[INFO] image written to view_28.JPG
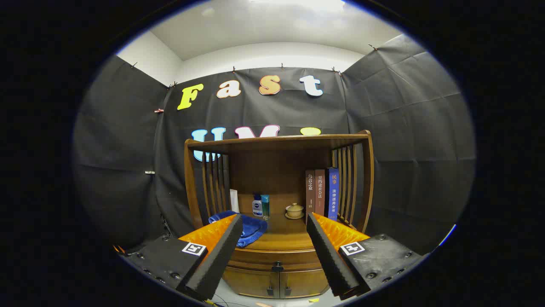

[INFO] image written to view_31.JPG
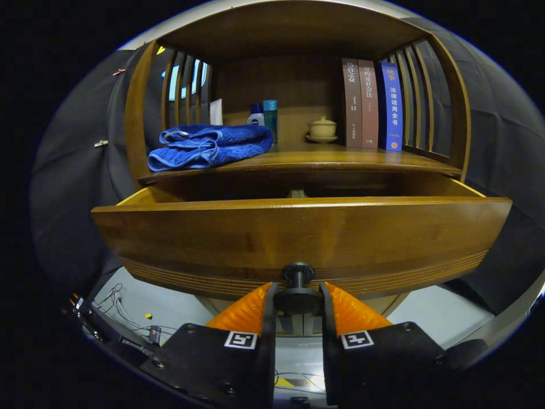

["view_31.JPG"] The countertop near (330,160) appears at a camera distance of two hundred fourteen millimetres.
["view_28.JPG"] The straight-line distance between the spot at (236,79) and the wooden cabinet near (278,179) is one thousand one hundred thirteen millimetres.
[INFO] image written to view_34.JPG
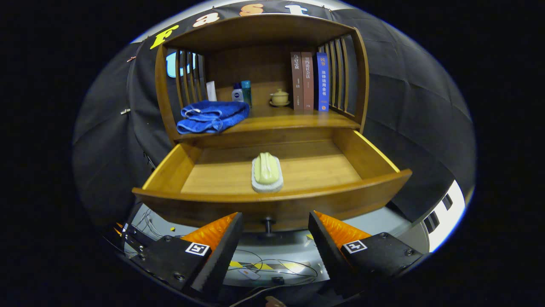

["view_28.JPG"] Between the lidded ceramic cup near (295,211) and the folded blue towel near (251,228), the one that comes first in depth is the folded blue towel.
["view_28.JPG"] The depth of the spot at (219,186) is five hundred seventy-two millimetres.
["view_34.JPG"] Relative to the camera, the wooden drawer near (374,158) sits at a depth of two hundred fifty-four millimetres.
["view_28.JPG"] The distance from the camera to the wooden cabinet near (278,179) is six hundred ninety-three millimetres.
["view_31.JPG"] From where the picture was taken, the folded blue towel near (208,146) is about two hundred thirty-eight millimetres away.
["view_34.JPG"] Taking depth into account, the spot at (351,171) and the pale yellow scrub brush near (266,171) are two hundred thirty-two millimetres apart.
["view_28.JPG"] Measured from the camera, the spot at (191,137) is one thousand twenty-six millimetres away.
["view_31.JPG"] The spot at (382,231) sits one hundred twenty-two millimetres from the camera.
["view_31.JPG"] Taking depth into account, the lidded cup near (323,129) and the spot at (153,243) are four hundred twenty-eight millimetres apart.
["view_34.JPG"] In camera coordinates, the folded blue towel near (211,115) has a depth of three hundred thirty-one millimetres.
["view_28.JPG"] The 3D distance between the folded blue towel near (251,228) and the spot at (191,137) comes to one thousand seven millimetres.
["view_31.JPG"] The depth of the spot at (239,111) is five hundred seven millimetres.
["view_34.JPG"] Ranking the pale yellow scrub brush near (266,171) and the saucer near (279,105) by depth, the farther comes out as the saucer.
